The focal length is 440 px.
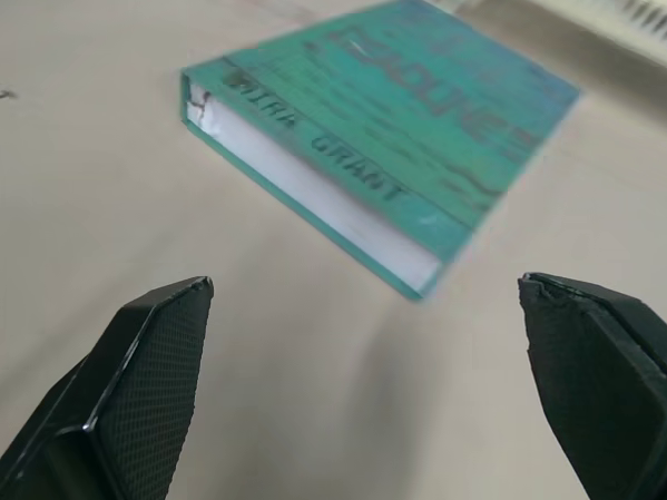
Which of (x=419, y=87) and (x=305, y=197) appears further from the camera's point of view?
(x=419, y=87)

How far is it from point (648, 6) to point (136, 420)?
42.6cm

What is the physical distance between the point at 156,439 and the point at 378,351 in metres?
0.127

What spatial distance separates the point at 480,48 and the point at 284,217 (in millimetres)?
235

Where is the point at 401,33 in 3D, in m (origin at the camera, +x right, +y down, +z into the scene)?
(0.050, -0.161, 0.322)

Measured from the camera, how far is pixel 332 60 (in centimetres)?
27.0

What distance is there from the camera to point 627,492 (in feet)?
0.212

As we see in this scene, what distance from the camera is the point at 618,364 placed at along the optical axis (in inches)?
2.61

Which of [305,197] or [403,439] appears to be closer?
[403,439]

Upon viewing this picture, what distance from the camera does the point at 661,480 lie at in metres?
0.059

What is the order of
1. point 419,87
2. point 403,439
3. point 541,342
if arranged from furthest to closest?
point 419,87 > point 403,439 > point 541,342

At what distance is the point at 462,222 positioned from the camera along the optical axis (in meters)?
0.208

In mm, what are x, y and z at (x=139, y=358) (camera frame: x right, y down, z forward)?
(-29, 16, 66)

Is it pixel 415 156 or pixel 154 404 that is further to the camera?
pixel 415 156

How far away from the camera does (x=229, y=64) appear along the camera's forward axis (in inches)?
9.23

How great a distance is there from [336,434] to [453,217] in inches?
4.43

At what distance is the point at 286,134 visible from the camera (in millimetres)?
214

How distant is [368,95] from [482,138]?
0.073 m

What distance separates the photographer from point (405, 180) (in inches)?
8.52

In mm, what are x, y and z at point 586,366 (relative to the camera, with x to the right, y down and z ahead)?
(42, 20, 74)

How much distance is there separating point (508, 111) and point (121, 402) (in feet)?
0.964

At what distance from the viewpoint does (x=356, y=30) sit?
0.304 m

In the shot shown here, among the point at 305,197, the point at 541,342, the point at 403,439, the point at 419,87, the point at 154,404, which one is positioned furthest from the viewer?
the point at 419,87
